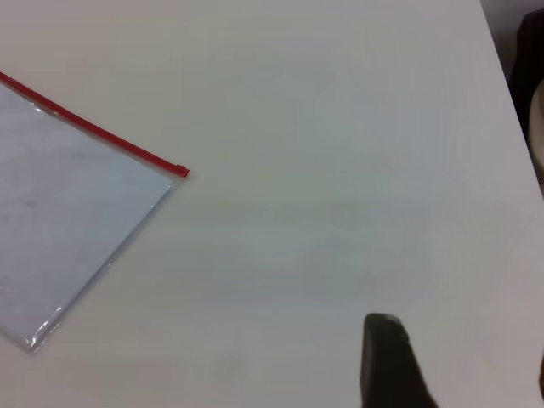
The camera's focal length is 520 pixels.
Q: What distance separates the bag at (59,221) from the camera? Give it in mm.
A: 506 millimetres
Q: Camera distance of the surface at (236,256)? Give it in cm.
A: 48.0 centimetres
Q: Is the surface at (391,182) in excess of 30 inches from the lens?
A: Nope
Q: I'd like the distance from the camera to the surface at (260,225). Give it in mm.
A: 497 millimetres
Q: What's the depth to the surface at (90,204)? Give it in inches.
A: 20.3 inches
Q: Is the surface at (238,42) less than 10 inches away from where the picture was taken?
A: Nope
